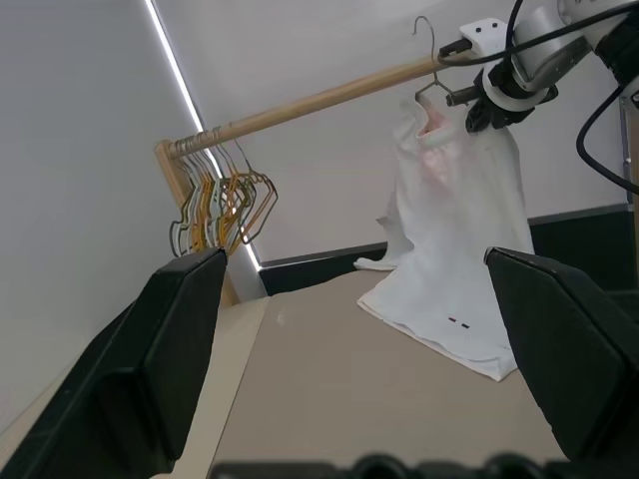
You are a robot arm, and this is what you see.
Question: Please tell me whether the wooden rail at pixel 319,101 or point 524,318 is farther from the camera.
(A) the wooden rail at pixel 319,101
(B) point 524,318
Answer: (A) the wooden rail at pixel 319,101

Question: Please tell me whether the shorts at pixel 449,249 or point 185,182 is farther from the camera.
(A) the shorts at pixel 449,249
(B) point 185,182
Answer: (B) point 185,182

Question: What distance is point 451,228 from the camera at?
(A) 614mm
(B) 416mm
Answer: (A) 614mm

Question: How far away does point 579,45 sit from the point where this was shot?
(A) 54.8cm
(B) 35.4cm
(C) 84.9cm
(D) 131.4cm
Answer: (B) 35.4cm

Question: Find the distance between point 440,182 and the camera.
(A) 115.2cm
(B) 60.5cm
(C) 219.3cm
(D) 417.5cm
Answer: (B) 60.5cm

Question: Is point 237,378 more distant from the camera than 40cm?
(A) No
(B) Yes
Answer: (B) Yes

